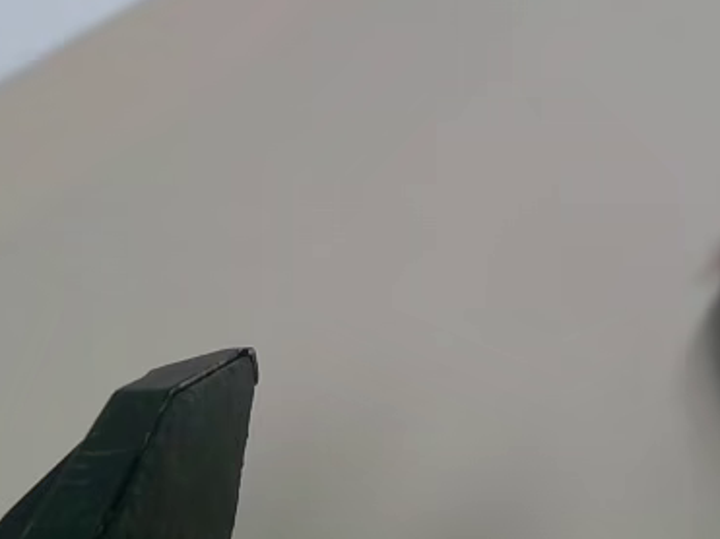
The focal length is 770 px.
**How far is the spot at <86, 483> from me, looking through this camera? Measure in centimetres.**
Its depth is about 6.8 centimetres.

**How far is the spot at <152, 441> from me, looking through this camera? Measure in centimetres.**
Its depth is about 7.3 centimetres.

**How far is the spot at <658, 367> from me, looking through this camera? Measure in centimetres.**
Its depth is about 26.6 centimetres.

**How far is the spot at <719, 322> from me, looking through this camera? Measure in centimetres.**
Its depth is about 27.4 centimetres.

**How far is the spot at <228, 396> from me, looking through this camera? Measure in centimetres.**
Its depth is about 9.4 centimetres.

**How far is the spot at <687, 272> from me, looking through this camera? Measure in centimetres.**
Its depth is about 29.5 centimetres.

